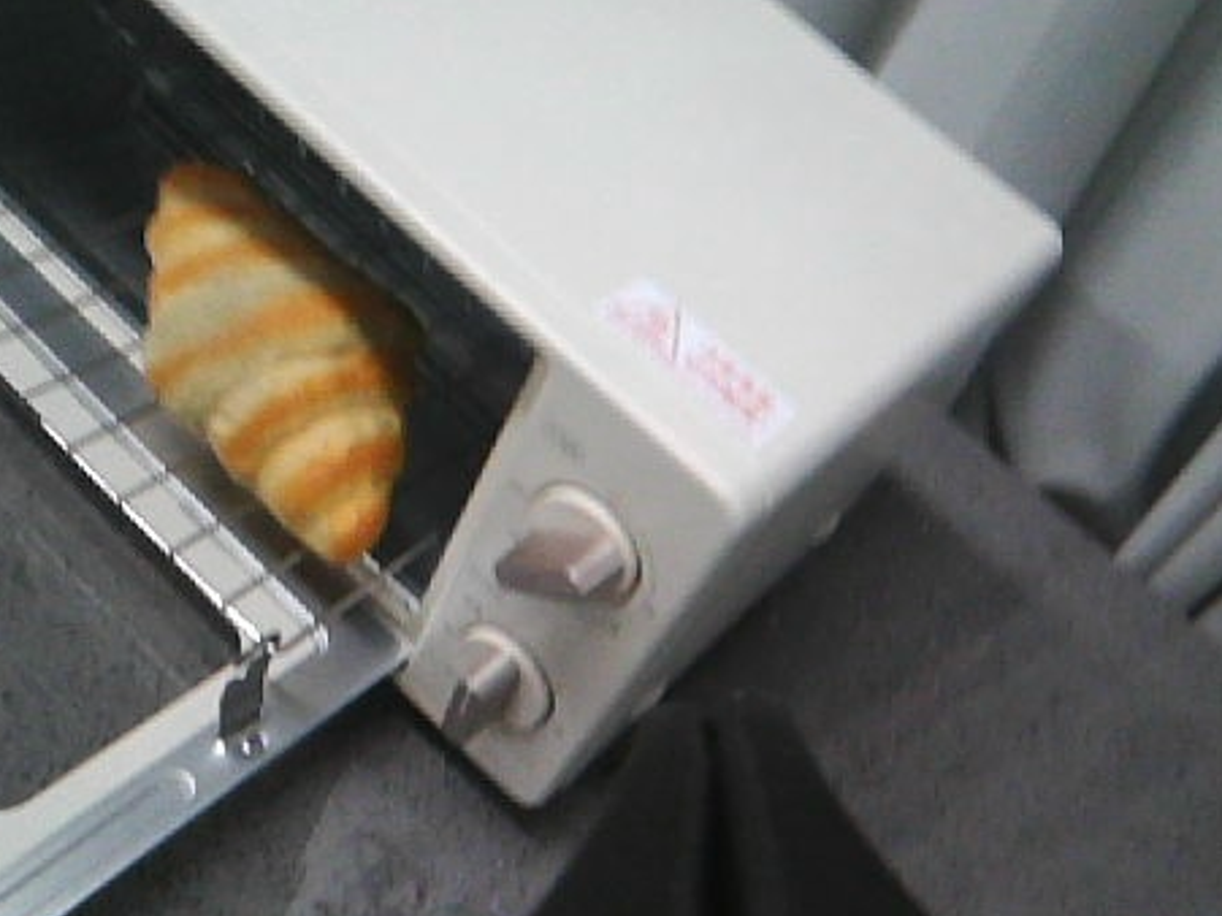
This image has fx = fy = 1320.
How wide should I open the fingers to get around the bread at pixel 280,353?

Approx. 0.064 meters.

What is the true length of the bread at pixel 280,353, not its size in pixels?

Approx. 0.102 meters.

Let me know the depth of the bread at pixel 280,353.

Approx. 0.391 meters.

